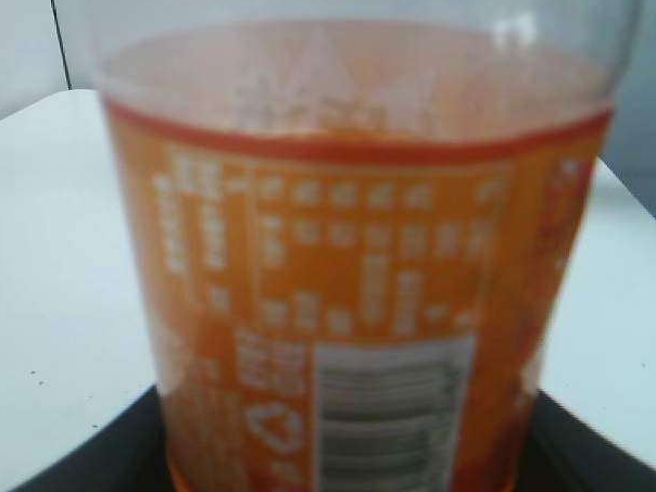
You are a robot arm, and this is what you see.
When the spot at (19, 472) and the spot at (64, 278) are compared by distance to the camera, the closer is the spot at (19, 472).
The z-distance from the camera to the spot at (58, 192) is 15.6 in.
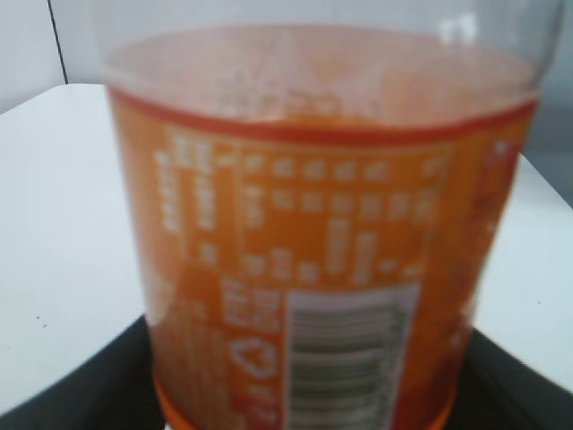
When the spot at (53, 271) and the spot at (55, 42) are compared by distance to the camera, the closer is the spot at (53, 271).
The z-distance from the camera to the spot at (134, 297) is 9.8 in.
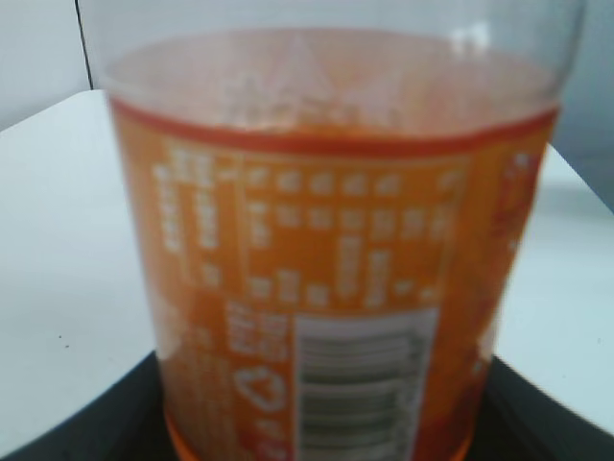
When the spot at (579, 163) and the spot at (100, 371) are compared by distance to the camera, the closer is the spot at (100, 371).
The z-distance from the camera to the spot at (93, 111) is 22.3 in.
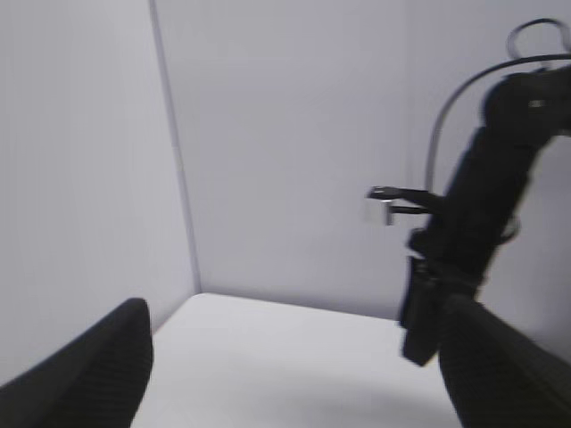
When the spot at (520, 25) and the spot at (290, 274) are compared by distance to the camera, the closer is the spot at (520, 25).
The z-distance from the camera to the spot at (462, 390) is 3.7 in.
